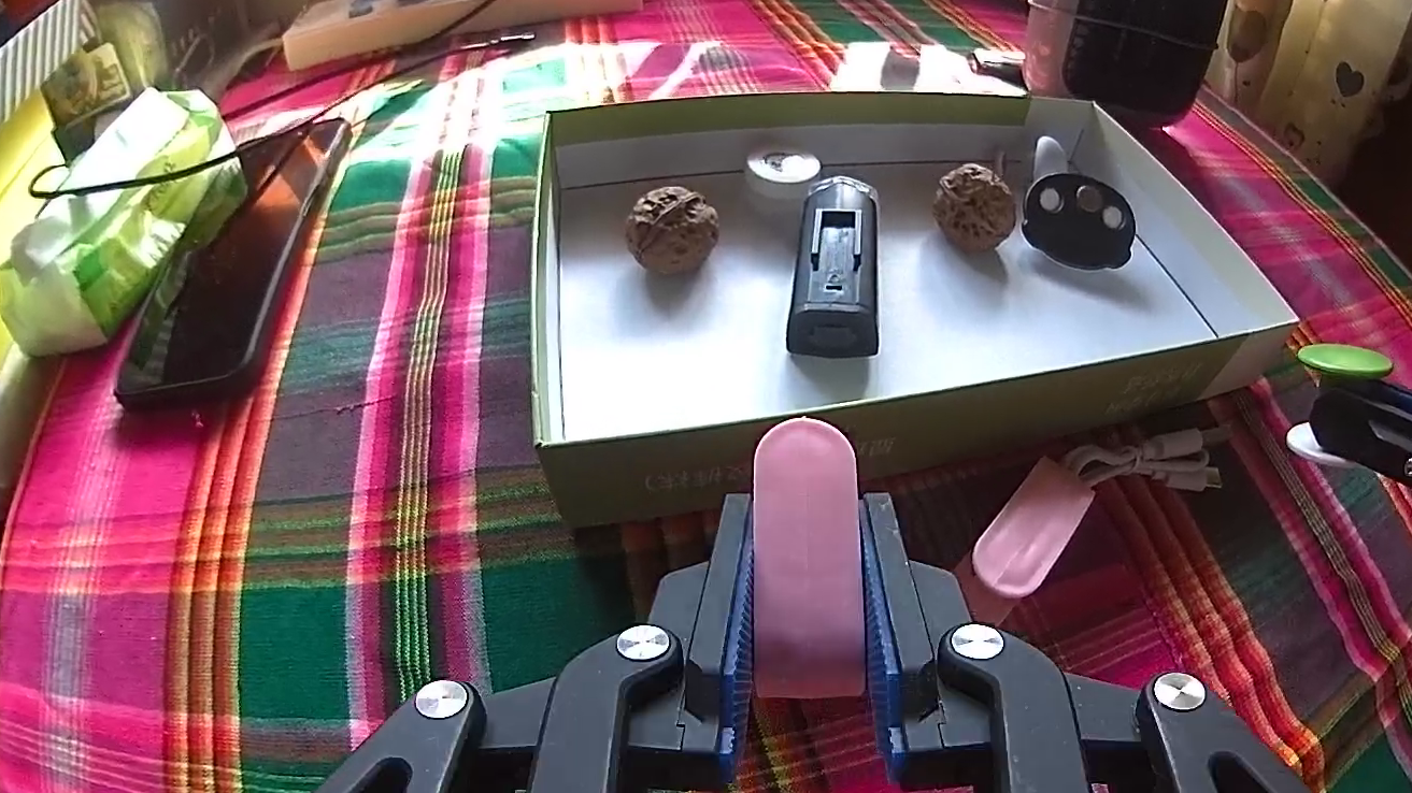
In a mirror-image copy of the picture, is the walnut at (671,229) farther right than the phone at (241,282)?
no

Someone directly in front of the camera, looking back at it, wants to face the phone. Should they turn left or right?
right

